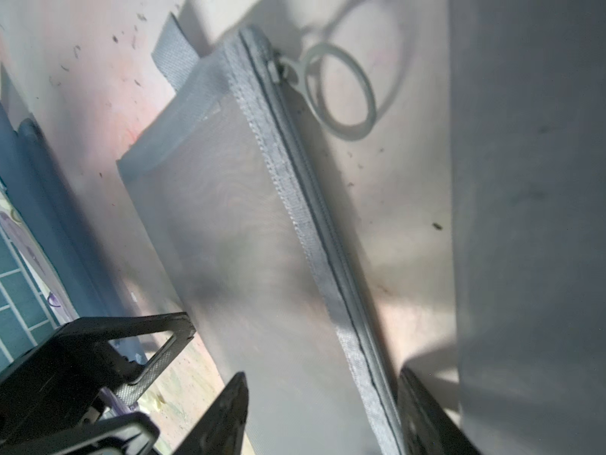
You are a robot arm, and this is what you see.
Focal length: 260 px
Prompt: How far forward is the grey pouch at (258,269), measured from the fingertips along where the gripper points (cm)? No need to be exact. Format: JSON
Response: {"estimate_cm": 3}

